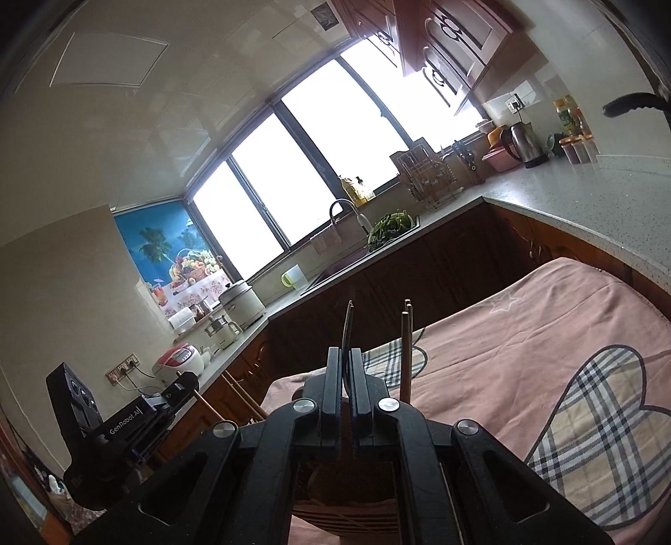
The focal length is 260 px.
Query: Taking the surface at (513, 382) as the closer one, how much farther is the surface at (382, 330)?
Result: 1.20 meters
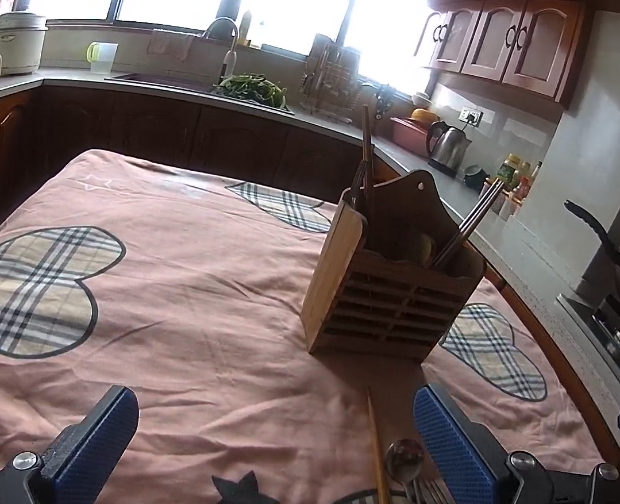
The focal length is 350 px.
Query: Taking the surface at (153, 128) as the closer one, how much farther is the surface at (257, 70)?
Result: 0.44 meters
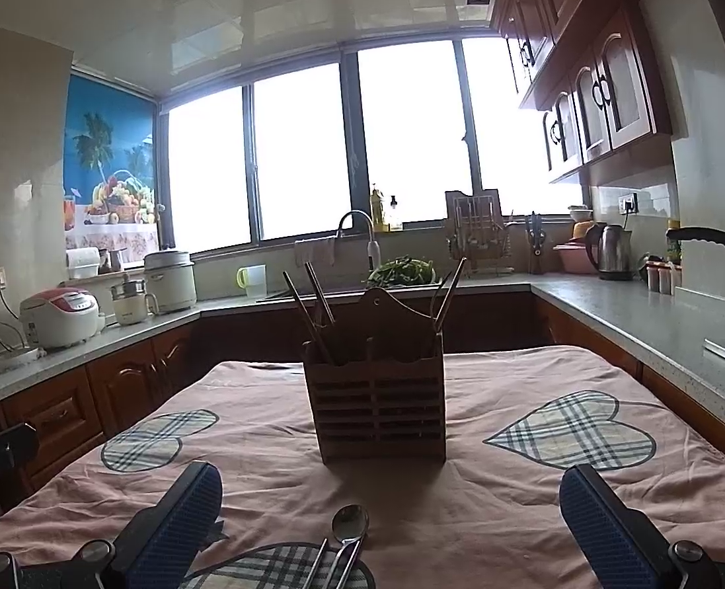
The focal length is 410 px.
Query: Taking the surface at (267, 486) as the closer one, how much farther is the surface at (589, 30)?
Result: 0.60 meters
